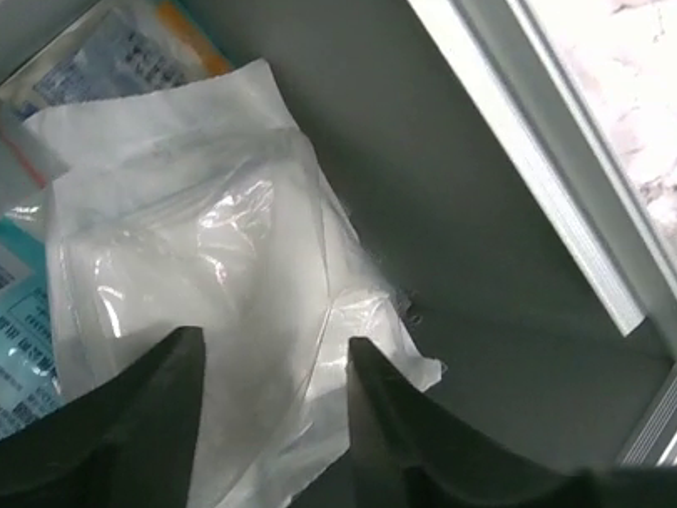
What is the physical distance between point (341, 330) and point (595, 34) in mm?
214

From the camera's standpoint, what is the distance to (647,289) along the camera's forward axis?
0.148m

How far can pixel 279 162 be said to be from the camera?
0.160m

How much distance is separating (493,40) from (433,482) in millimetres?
86

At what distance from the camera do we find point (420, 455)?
79mm

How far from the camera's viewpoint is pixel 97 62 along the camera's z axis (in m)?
0.173

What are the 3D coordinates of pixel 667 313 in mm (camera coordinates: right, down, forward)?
(73, 13, 150)

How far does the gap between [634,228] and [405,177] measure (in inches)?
2.25

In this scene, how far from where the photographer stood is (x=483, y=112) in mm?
125

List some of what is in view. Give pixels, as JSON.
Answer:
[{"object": "clear plastic packet", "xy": [209, 279]}]

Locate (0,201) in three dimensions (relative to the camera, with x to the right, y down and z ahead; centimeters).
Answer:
(-7.2, -1.1, 13.4)

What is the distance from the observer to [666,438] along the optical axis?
0.149 metres

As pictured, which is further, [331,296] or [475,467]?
[331,296]

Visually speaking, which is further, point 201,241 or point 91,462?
point 201,241

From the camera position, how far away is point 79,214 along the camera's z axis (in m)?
0.136

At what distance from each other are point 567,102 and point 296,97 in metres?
0.079

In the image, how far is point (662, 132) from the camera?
330 mm

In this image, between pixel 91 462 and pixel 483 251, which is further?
pixel 483 251
